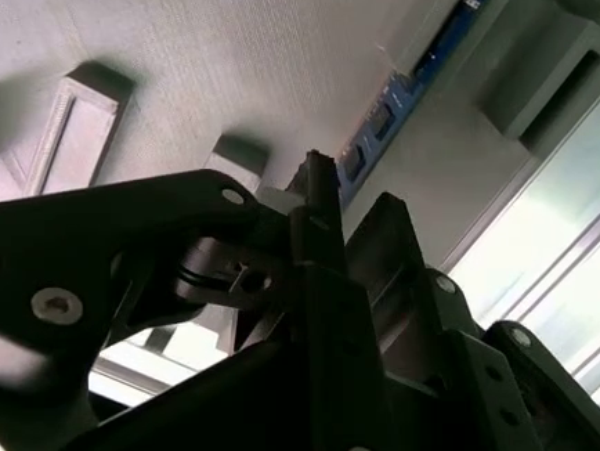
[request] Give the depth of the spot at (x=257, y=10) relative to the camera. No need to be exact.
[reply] 16cm
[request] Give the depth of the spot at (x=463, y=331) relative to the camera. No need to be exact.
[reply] 11cm
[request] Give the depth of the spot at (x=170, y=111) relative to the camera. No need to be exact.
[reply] 17cm
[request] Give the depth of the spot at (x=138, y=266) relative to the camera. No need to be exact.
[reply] 9cm
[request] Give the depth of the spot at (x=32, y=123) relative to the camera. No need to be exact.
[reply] 18cm
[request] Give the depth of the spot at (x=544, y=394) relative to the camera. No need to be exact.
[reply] 11cm
